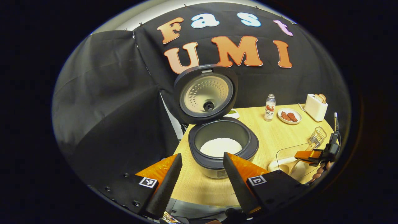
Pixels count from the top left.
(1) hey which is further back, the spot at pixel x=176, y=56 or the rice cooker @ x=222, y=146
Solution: spot at pixel x=176, y=56
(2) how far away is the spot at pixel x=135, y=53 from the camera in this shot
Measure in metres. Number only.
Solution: 0.639
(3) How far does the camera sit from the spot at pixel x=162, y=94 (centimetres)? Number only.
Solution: 99.0
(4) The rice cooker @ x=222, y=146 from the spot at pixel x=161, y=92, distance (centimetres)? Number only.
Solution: 87.7
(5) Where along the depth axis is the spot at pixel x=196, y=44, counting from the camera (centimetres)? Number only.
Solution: 57.9
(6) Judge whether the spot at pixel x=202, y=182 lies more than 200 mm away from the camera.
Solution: yes
